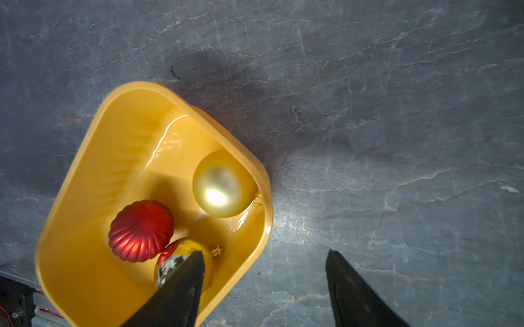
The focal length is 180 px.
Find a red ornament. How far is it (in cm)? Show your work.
Position in the image: (142, 225)
Opposite edges: (118, 213), (163, 249)
Apparent size = √((163 - 118)² + (249 - 213)²) = 58 px
True size ≈ 5.5 cm
Distance from the camera = focal length × true size / apparent size = 180 × 5.5 / 58 = 17.1 cm
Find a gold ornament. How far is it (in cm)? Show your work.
Position in the image: (224, 185)
Opposite edges: (199, 163), (245, 209)
Apparent size = √((245 - 199)² + (209 - 163)²) = 65 px
True size ≈ 5.4 cm
Distance from the camera = focal length × true size / apparent size = 180 × 5.4 / 65 = 15.0 cm
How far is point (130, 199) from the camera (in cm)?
22.8
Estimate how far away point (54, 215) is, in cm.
17.1
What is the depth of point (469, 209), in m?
0.166
